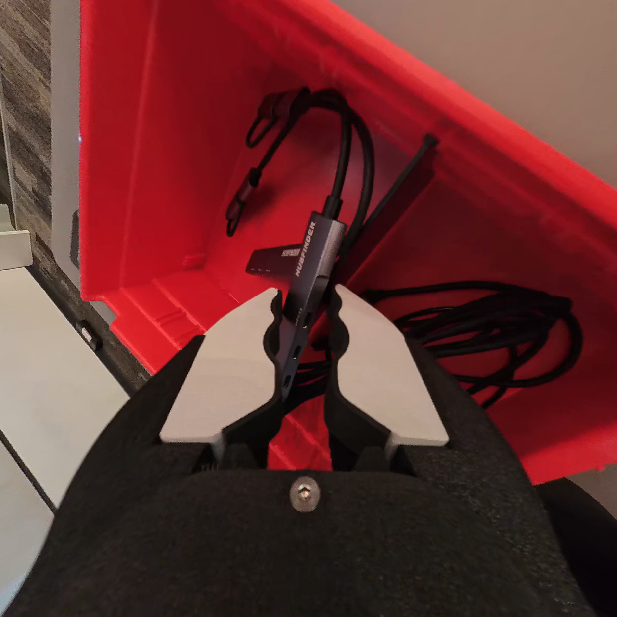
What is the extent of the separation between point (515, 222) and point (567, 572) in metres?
0.125

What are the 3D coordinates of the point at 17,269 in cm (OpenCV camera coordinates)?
(-270.4, -35.5, 246.5)

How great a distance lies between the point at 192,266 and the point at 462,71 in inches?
9.58

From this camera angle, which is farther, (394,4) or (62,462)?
(62,462)

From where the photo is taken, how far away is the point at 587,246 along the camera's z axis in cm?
8.3

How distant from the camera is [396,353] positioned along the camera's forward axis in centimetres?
8.7

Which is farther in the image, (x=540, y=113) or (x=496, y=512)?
(x=540, y=113)

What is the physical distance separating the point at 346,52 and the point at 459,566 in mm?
122

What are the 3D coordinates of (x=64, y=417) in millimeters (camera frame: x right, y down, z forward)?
(-1848, 827, 2014)

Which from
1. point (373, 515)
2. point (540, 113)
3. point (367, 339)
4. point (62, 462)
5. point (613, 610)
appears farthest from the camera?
point (62, 462)

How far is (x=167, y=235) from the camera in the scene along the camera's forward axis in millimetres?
215

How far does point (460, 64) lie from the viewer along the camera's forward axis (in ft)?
0.444

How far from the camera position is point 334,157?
0.177 metres

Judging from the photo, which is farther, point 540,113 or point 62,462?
point 62,462

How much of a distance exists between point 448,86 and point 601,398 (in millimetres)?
158

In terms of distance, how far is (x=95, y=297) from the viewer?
0.205 metres

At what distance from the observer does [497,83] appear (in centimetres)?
13.1

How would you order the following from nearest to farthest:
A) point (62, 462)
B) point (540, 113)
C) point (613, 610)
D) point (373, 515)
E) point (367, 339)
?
point (373, 515) → point (367, 339) → point (540, 113) → point (613, 610) → point (62, 462)

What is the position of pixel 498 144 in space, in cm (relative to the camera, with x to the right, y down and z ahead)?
(4.6, -4.0, 6.4)

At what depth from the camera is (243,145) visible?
8.10 inches

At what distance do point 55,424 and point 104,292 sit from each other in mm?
2596

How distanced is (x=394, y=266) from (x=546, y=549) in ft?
0.507

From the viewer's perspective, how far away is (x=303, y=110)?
5.17 inches
